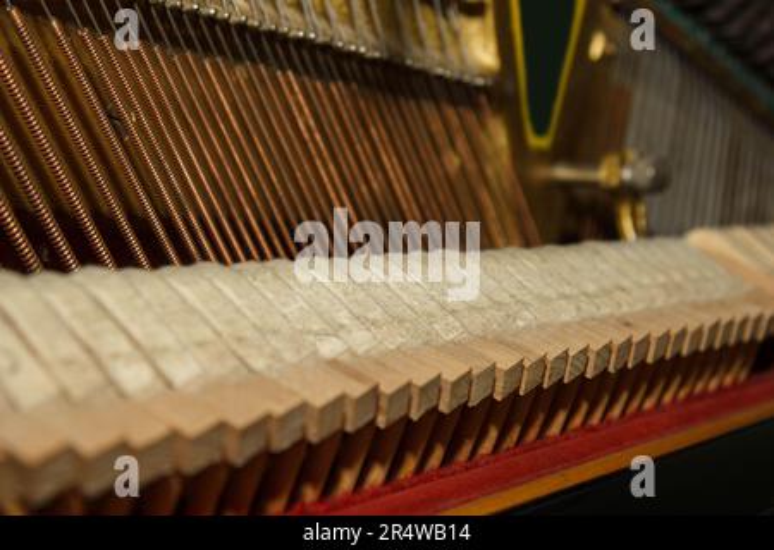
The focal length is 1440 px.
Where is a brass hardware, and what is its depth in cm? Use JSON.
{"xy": [618, 184], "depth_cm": 66.9}
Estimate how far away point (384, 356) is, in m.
0.437
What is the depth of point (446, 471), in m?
0.464
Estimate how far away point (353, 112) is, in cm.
55.6
